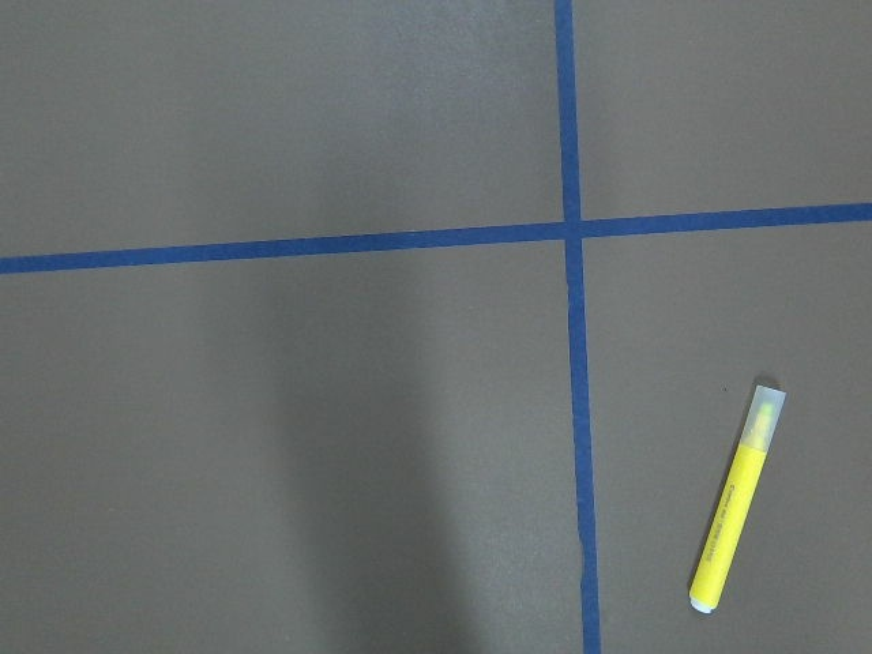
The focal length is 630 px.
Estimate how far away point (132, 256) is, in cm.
38.5
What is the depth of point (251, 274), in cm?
38.1
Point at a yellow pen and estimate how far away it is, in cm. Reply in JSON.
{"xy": [767, 402], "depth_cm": 35.4}
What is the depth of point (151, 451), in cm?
38.9
